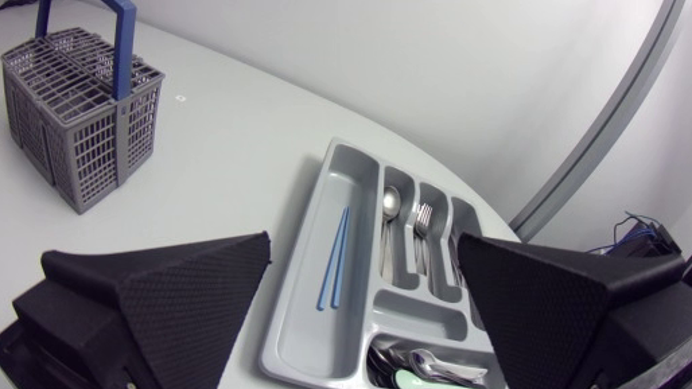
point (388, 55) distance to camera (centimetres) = 66.3
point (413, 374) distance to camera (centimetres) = 26.9
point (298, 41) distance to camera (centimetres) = 65.6
